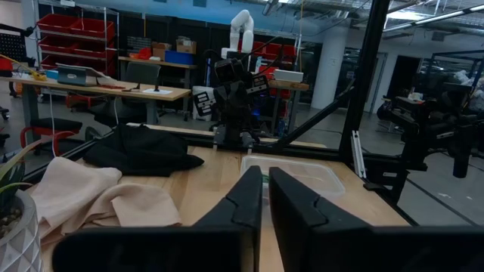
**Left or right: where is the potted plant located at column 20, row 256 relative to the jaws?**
Left, judging by the image.

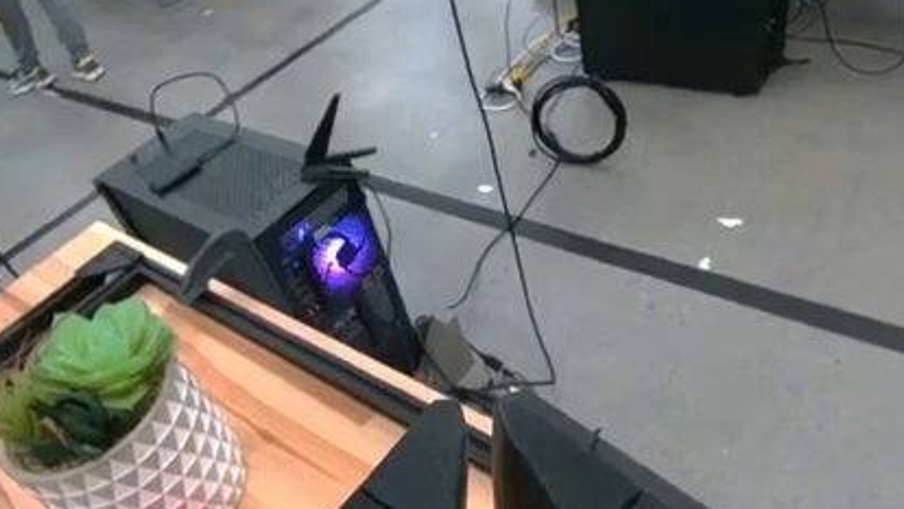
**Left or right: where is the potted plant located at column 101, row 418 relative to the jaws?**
Left, judging by the image.

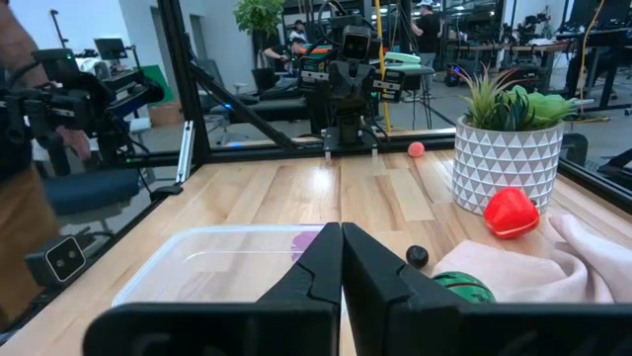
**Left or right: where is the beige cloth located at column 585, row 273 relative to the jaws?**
Right, judging by the image.

